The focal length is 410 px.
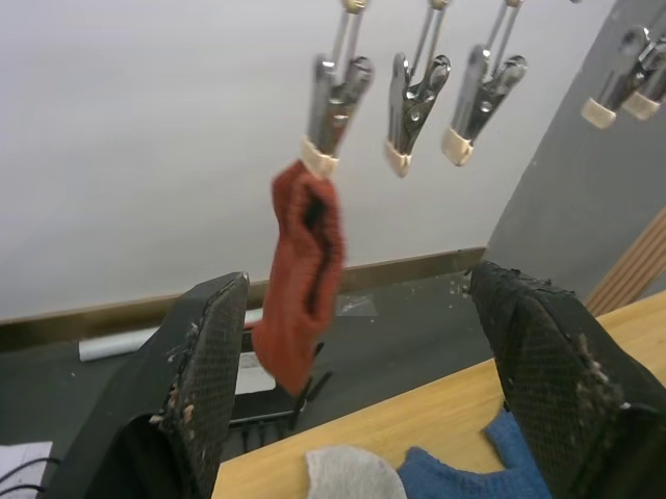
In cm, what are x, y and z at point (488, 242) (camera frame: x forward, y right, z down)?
(130.5, 50.6, -1.3)

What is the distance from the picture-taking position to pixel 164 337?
0.226 ft

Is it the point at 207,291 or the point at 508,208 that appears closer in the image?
the point at 207,291

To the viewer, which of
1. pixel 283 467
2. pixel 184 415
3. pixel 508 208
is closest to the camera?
pixel 184 415

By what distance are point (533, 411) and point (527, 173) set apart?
116.9 centimetres

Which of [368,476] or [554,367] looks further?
[368,476]

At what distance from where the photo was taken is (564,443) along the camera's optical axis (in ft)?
0.215

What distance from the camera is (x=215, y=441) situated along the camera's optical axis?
7.4 centimetres

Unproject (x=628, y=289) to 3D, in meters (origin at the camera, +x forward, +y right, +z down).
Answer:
(0.565, 0.417, 0.060)

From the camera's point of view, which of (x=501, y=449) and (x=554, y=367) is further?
(x=501, y=449)

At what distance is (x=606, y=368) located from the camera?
0.197 ft

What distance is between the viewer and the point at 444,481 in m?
0.249

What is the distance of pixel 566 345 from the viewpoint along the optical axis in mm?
65

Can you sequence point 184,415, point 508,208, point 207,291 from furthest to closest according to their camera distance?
point 508,208, point 207,291, point 184,415

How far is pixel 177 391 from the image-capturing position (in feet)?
0.194

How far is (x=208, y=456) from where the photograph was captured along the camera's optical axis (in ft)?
0.228

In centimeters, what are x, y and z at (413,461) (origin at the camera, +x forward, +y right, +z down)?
(25.9, 5.3, 13.7)

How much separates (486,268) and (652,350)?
35.4 centimetres

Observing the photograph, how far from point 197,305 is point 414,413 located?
0.816 feet

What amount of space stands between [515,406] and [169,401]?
65mm

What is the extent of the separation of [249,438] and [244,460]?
2.188 feet

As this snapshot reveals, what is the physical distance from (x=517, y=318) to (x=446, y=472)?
21.8 cm

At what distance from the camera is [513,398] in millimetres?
82
